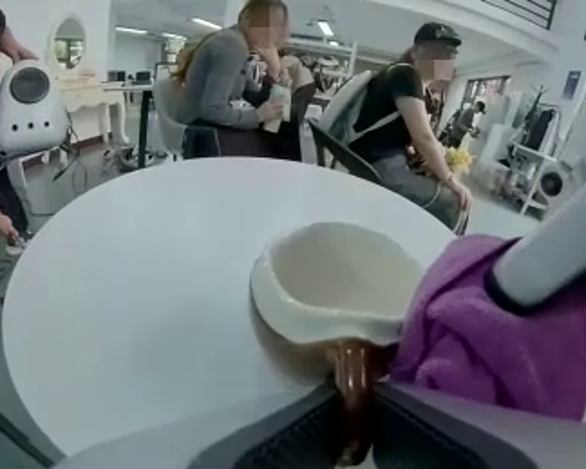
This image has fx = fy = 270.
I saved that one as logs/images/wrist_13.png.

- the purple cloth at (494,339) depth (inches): 3
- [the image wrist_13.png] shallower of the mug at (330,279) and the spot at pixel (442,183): mug at (330,279)
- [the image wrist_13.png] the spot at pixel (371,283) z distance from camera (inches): 6
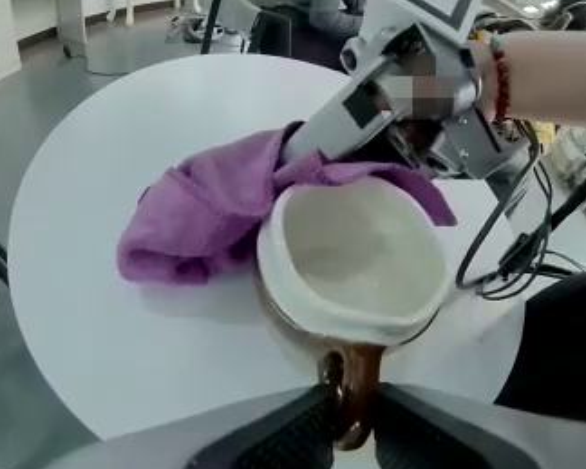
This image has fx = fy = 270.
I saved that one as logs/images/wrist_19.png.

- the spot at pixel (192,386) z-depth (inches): 6
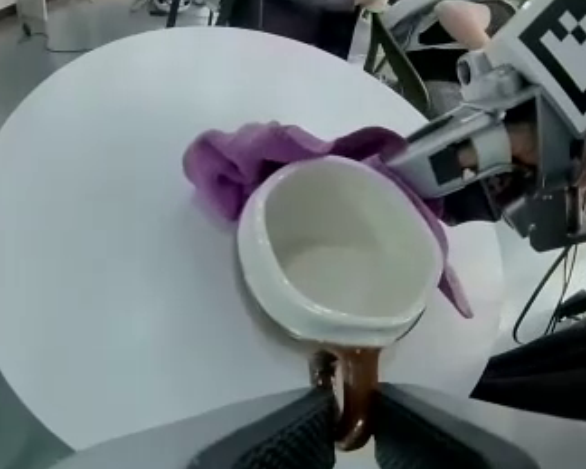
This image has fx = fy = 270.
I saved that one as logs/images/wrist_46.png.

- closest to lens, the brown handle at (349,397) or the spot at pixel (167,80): brown handle at (349,397)
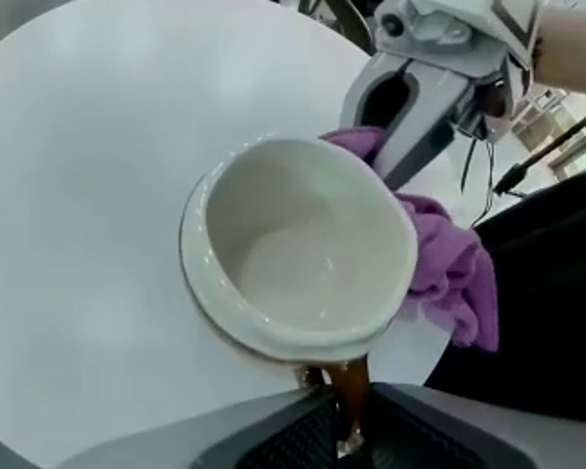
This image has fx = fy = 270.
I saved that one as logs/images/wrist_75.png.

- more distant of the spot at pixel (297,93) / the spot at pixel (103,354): spot at pixel (297,93)
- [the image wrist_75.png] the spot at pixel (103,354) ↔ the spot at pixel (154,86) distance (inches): 8
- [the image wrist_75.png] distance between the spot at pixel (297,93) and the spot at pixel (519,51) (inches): 8
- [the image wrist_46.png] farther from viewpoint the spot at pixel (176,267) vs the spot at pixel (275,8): spot at pixel (275,8)
